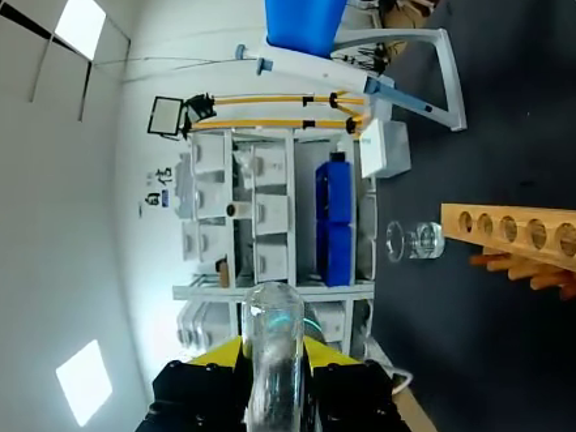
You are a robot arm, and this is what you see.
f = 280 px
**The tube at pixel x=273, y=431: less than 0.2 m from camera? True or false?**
True.

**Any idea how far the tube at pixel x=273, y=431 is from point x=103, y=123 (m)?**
2.8 m.

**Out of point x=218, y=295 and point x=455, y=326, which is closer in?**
Point x=455, y=326.

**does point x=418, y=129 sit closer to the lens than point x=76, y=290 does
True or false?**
True.

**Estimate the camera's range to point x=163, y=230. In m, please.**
2.4 m.

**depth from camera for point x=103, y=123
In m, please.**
2.1 m.

